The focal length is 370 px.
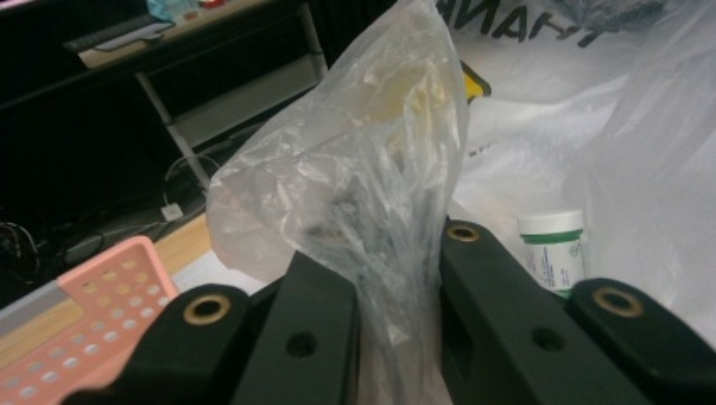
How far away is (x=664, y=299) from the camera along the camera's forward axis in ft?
0.791

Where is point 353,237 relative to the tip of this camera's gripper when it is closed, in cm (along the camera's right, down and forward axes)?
(-0.6, 1.2, -2.8)

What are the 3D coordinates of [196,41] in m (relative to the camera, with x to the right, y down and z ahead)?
(-0.415, -0.415, 0.934)

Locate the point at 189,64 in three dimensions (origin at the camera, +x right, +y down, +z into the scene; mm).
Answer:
(-668, -548, 1445)

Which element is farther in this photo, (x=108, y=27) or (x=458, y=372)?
(x=108, y=27)

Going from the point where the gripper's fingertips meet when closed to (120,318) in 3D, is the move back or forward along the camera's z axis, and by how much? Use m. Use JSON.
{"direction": "forward", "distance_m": 0.182}

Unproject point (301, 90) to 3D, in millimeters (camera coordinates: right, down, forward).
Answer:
(-282, -557, 1807)

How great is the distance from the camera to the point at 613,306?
6.1 centimetres

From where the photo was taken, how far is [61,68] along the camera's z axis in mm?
1303

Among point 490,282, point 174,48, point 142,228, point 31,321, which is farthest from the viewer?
point 142,228

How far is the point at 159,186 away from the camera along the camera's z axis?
5.268ft

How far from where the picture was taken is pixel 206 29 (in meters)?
0.940

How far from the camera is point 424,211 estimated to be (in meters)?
0.084

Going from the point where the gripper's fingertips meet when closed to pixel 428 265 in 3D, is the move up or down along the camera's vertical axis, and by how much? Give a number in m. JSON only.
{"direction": "down", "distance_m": 0.018}

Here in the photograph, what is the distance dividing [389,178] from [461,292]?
3.2cm

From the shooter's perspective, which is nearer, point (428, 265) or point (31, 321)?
point (428, 265)

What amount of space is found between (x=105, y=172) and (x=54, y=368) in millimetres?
1515

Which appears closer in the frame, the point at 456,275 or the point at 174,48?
the point at 456,275

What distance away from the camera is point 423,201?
0.085 meters

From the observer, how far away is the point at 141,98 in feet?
4.510

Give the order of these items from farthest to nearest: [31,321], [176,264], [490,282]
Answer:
[176,264] > [31,321] > [490,282]

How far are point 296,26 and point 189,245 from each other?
1516 millimetres

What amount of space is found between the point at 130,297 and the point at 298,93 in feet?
5.373

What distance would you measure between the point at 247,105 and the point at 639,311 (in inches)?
69.82

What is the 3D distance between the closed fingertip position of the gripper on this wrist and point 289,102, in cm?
179.3

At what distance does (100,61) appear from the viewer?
0.924m

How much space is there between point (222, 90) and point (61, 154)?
667 millimetres
